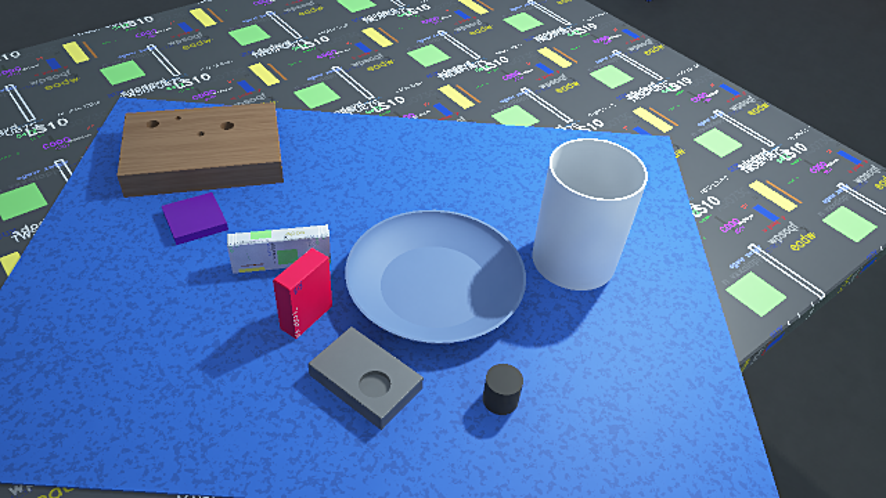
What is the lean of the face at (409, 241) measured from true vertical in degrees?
around 65°

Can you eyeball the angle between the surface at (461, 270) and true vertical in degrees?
around 90°

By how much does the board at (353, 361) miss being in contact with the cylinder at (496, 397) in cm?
around 4.5 centimetres

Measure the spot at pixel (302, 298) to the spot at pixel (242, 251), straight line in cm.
around 8.5 centimetres

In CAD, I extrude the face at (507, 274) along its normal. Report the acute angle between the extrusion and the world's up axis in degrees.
around 31°

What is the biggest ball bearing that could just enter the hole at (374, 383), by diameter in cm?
around 2.3 centimetres

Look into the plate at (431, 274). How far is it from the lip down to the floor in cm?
around 1.8 centimetres

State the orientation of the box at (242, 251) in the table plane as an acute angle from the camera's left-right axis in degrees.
around 11°

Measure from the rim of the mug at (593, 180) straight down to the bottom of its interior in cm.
around 9.7 centimetres

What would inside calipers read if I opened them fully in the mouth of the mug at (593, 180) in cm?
around 7.5 centimetres

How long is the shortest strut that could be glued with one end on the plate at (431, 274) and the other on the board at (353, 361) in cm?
around 1.2 centimetres

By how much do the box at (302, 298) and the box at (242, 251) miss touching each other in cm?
around 3.6 centimetres

